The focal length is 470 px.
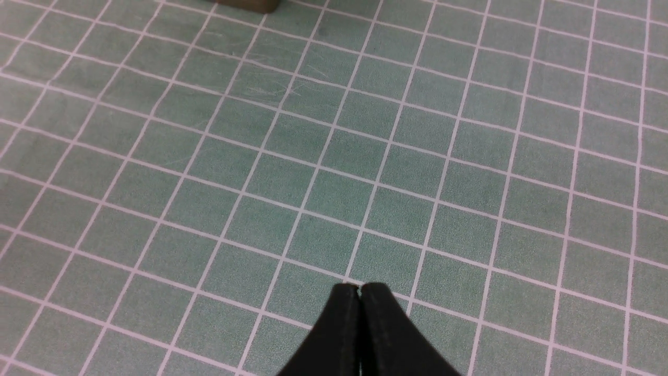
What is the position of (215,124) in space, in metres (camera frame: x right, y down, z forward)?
(-0.105, -0.059, 0.388)

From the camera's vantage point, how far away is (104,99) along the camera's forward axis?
397 millimetres

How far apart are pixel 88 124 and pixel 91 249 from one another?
0.110 meters

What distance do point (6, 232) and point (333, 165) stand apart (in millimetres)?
247

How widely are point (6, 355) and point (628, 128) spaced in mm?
491

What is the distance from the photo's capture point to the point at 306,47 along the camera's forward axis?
1.386 ft

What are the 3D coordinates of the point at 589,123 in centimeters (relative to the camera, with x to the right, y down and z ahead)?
(20.2, -6.0, 39.2)

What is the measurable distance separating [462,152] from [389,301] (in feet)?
0.974

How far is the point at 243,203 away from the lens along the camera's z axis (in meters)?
0.360

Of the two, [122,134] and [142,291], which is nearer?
[142,291]

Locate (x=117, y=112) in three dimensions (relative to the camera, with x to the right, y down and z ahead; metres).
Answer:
(-0.187, -0.069, 0.392)

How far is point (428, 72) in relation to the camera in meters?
0.412

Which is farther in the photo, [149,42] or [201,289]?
[149,42]

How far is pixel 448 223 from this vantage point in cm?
35.5

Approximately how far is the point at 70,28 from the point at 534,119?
16.31 inches

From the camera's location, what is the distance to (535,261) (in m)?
0.343

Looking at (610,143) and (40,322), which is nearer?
(40,322)

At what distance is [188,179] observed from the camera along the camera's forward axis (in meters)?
0.368

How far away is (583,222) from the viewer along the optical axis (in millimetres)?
356

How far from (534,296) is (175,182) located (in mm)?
278

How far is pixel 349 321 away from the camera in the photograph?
94mm
